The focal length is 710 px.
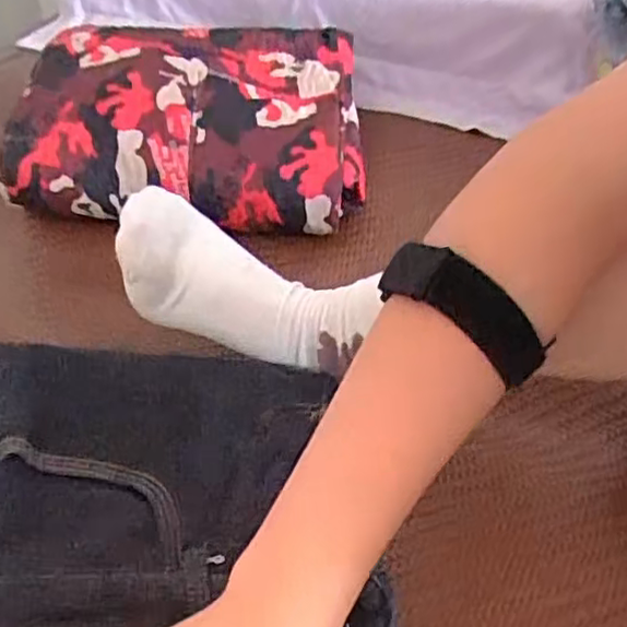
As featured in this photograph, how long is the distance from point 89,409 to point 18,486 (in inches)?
2.50

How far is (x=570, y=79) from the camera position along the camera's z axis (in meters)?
0.75

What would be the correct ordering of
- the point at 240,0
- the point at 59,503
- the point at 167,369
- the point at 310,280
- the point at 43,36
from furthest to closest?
the point at 43,36, the point at 240,0, the point at 310,280, the point at 167,369, the point at 59,503

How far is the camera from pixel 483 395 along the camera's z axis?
0.879 feet

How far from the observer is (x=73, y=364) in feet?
1.41

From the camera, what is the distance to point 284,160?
1.955 feet

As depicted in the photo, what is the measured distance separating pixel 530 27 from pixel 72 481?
607 mm

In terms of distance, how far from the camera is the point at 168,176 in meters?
0.61

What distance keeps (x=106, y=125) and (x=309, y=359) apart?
28.8 cm

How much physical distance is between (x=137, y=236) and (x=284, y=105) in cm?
26.8

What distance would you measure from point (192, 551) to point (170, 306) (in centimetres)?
17.0

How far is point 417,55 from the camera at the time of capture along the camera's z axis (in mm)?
764

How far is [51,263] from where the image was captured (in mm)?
631

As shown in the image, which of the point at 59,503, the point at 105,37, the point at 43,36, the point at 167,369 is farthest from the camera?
the point at 43,36

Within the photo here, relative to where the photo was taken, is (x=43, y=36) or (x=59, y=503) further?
(x=43, y=36)

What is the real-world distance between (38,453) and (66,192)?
28.7 centimetres

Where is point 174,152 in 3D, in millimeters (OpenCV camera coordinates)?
(-113, -127, 603)

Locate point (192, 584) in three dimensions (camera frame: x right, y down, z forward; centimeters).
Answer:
(-5.9, 13.1, 32.9)

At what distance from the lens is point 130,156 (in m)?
0.60

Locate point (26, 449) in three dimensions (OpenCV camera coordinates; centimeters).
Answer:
(-15.5, 7.4, 38.0)

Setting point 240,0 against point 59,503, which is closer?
point 59,503

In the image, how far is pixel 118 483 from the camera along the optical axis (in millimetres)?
383

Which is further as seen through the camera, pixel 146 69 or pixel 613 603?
pixel 146 69
